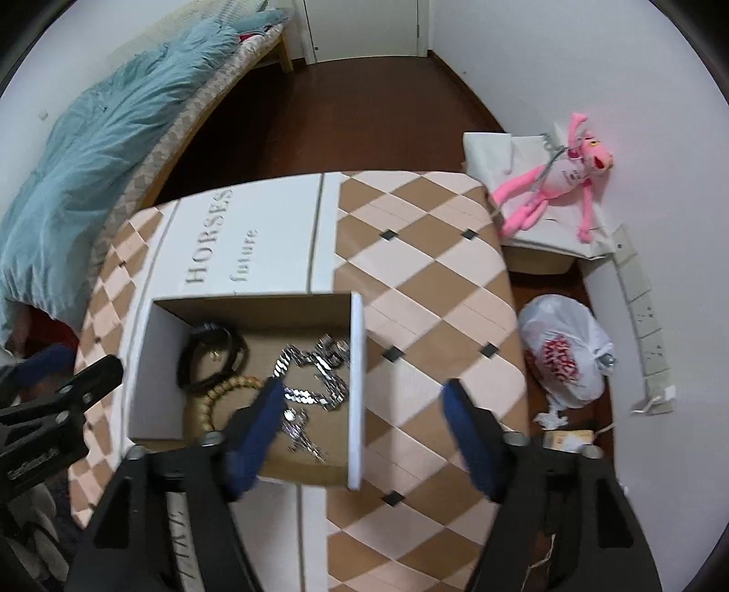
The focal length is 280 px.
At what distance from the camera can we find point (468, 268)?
9.95 inches

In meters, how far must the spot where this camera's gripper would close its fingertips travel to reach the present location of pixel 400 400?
0.096

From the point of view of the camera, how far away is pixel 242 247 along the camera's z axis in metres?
0.283

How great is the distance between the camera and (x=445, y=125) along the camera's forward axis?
1046 millimetres

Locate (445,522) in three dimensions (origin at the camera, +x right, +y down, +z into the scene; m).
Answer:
(0.066, 0.170, 0.170)

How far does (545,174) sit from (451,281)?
1.856ft

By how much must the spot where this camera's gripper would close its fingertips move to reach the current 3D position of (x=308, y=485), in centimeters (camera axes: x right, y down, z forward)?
(-3.0, 6.0, 0.1)

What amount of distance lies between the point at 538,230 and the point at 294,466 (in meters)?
0.671

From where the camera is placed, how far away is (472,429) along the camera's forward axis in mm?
84

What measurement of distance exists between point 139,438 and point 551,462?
0.255 meters

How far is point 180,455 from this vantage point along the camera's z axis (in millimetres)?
66

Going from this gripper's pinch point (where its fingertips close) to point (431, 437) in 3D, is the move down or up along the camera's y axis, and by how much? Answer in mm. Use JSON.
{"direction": "down", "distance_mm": 64}

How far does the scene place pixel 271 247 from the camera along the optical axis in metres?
0.279

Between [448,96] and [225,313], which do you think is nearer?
[225,313]

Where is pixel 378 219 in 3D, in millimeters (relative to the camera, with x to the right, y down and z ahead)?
(17, -94, 282)

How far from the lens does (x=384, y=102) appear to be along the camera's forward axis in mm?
1149

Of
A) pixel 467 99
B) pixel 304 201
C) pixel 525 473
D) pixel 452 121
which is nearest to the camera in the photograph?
pixel 525 473

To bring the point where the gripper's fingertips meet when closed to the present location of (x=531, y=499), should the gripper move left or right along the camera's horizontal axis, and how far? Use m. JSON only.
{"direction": "right", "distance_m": 0.041}

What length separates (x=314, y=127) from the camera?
3.564 feet

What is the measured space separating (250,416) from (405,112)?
143.2 centimetres

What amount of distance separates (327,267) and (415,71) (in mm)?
1922

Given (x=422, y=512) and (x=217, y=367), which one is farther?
(x=217, y=367)

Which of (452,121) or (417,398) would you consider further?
(452,121)

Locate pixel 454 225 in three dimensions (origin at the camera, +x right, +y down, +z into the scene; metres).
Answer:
(0.096, -0.088, 0.273)

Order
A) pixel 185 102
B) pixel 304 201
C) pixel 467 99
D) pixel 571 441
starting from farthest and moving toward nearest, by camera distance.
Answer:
pixel 467 99, pixel 185 102, pixel 571 441, pixel 304 201

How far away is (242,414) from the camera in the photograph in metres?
0.087

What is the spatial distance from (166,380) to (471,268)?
299mm
